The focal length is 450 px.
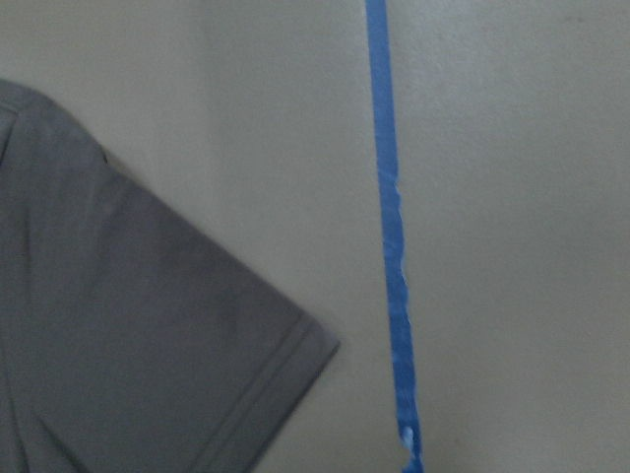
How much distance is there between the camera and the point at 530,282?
0.209 m

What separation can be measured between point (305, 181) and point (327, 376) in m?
0.098

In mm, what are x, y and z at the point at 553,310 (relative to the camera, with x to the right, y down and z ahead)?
(108, 34, 207)

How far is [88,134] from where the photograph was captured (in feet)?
0.836

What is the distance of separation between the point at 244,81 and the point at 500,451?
0.721 ft

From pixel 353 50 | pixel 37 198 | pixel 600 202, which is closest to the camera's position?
pixel 600 202

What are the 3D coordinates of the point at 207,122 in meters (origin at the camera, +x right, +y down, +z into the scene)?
(-0.058, -0.060, 0.243)

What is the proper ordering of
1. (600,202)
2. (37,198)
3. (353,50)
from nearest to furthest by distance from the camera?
(600,202) < (353,50) < (37,198)

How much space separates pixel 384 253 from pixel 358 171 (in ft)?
0.140

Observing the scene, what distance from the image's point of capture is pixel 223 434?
22.9 centimetres

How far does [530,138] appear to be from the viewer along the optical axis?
21.5 cm

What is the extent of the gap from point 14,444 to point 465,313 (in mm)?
248

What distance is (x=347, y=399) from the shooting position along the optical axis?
8.66 inches

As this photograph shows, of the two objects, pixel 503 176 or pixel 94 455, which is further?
pixel 94 455

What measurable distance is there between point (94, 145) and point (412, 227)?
0.588 ft

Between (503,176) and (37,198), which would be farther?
(37,198)

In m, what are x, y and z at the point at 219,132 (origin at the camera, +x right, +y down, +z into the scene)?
(-0.052, -0.054, 0.242)

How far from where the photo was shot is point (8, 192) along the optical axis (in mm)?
260

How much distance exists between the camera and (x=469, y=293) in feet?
0.701

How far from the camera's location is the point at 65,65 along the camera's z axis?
261 mm

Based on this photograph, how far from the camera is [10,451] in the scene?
24.5 centimetres

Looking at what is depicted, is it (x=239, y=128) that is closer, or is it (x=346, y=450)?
(x=346, y=450)

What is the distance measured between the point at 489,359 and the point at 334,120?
0.137m
